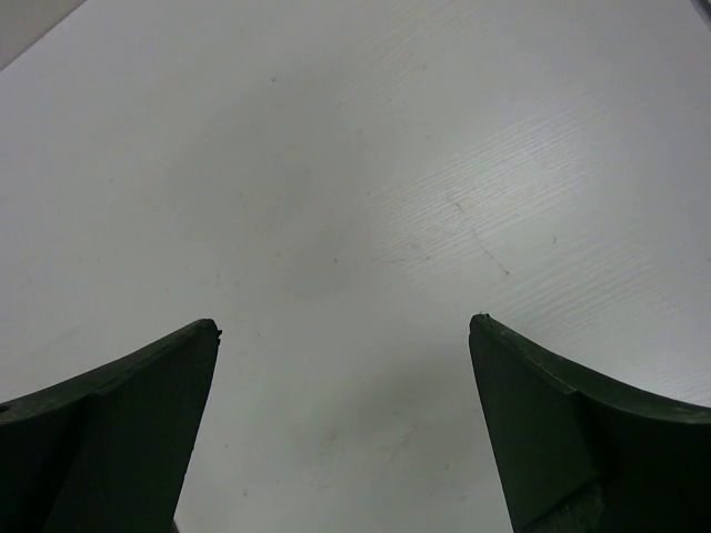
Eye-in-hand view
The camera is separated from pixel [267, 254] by 34.9 centimetres.
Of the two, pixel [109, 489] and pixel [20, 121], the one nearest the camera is pixel [109, 489].
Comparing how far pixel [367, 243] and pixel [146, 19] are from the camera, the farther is pixel [146, 19].
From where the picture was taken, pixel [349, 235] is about 33.1 centimetres away.
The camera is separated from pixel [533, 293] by 29.7 centimetres.
